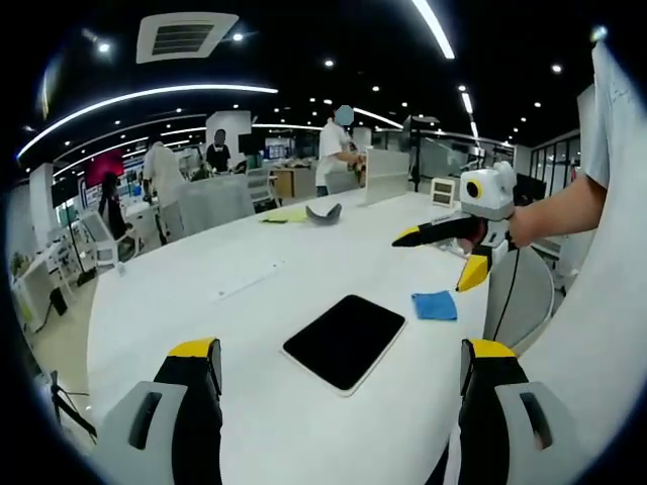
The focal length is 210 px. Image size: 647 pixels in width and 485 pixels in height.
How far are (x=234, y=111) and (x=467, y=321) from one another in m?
6.543

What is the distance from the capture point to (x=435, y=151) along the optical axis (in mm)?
5398

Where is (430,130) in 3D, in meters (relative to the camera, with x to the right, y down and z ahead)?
(2.749, -3.461, 5.246)

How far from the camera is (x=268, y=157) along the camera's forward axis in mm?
5540

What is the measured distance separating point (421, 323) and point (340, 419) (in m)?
0.274

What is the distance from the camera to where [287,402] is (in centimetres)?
26.7

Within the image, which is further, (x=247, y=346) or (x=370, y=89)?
(x=370, y=89)

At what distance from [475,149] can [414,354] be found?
6694 mm

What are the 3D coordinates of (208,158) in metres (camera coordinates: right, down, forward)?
(-2.488, -1.734, 3.348)

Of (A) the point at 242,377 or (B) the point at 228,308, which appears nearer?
(A) the point at 242,377

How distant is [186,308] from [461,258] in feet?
2.981

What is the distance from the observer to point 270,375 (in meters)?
0.313

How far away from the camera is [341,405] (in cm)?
26.7

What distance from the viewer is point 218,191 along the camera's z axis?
1.051 metres

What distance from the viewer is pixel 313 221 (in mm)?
1025

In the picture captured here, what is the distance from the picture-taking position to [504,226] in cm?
23.0

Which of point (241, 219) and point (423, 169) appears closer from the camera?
point (241, 219)
